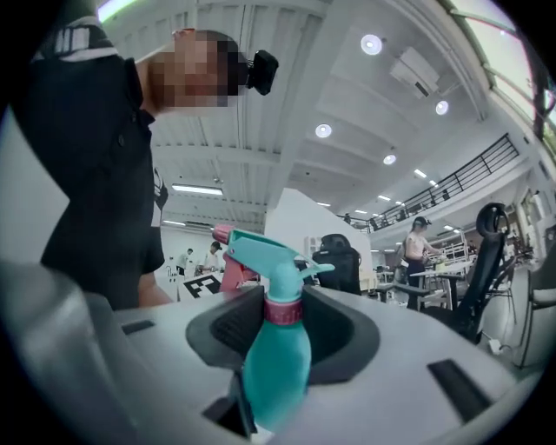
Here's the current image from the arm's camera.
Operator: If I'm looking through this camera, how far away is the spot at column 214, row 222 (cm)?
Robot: About 442.8cm
